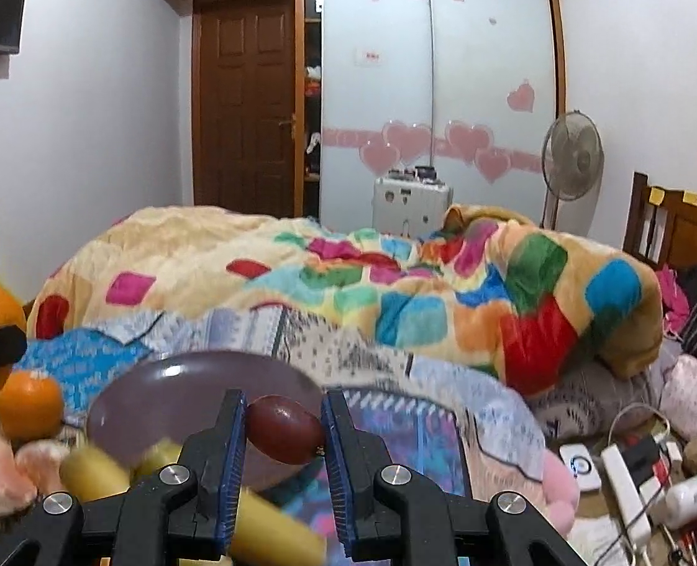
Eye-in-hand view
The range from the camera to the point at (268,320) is 0.514 meters.
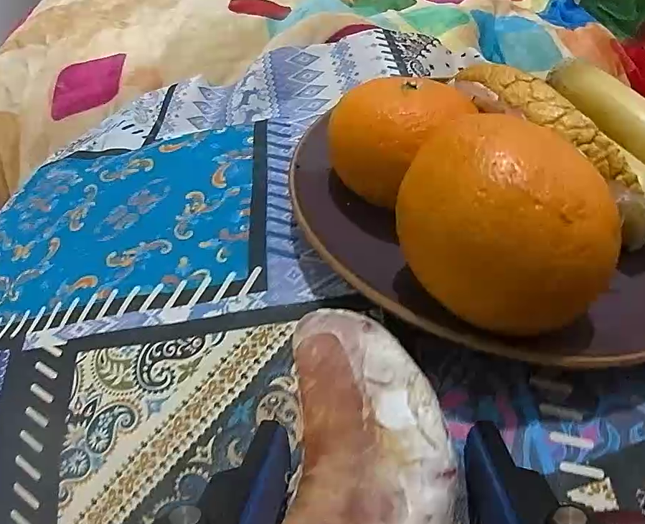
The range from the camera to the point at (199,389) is 0.135 meters.
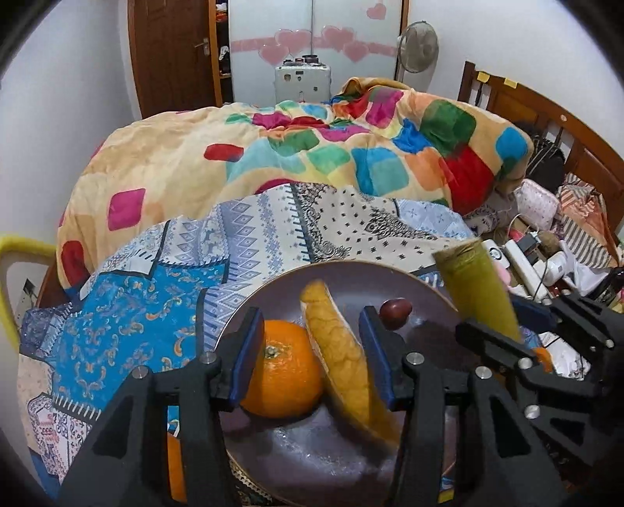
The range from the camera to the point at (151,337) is 0.165 meters.
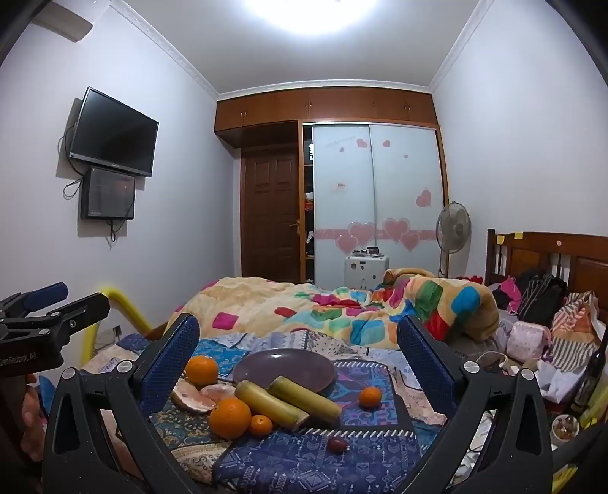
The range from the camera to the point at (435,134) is 2.004 meters.
